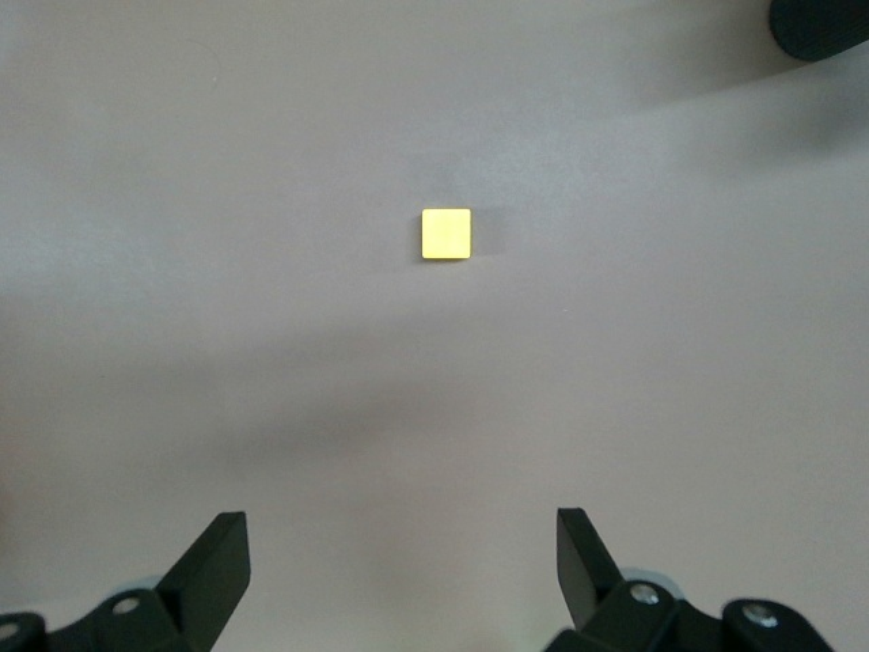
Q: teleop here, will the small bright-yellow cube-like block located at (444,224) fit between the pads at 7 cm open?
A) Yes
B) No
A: A) Yes
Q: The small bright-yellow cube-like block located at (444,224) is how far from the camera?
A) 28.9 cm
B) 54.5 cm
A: B) 54.5 cm
